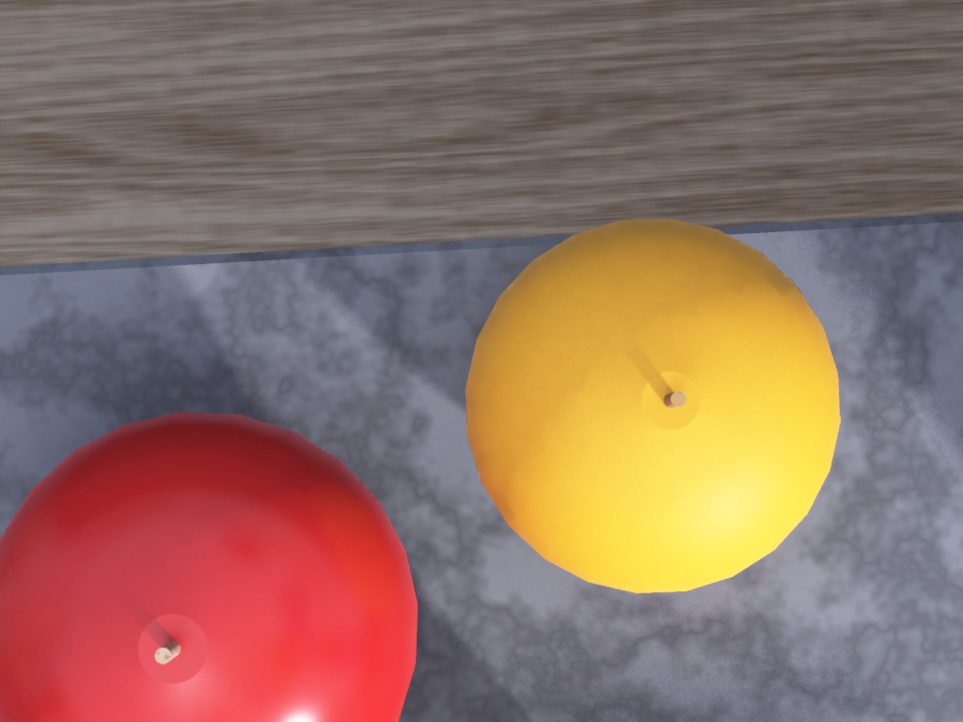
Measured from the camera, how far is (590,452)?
1.024 ft

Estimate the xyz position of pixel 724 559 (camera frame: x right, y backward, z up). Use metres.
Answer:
(0.042, -0.323, -0.034)

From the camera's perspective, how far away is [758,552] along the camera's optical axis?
328mm

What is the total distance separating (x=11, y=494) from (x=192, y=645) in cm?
8.7

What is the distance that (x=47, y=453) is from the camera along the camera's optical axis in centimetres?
37.0

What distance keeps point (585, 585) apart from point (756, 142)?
2.178 ft

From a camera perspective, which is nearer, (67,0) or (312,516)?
(312,516)

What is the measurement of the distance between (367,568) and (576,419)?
1.70 inches

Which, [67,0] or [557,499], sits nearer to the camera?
[557,499]

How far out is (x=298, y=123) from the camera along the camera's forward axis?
0.998m

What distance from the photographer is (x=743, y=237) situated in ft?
1.229

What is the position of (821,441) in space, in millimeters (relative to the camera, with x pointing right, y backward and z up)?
(59, -323, -14)

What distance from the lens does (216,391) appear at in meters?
0.371

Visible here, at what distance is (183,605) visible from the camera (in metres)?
0.299

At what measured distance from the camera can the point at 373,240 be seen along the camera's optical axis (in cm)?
99.6

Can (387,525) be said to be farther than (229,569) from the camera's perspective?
Yes

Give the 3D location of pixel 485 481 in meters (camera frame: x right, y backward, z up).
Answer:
(0.001, -0.333, -0.021)

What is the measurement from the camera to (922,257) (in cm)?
37.5

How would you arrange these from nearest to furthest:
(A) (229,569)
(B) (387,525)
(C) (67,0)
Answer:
1. (A) (229,569)
2. (B) (387,525)
3. (C) (67,0)

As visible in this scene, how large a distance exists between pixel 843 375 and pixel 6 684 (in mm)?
171

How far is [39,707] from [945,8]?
811mm

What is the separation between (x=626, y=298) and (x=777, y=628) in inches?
3.59

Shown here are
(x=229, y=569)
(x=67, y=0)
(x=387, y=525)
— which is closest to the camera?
(x=229, y=569)
